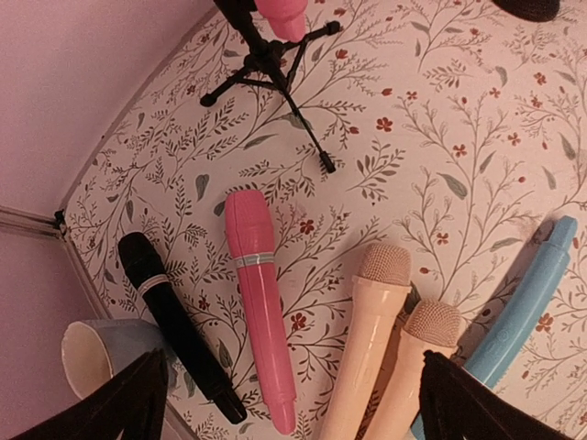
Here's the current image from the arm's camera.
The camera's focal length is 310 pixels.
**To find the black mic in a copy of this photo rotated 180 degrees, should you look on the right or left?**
right

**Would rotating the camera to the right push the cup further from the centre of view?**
yes

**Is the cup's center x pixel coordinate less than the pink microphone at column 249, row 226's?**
yes

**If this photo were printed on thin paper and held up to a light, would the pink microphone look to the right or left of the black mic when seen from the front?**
right

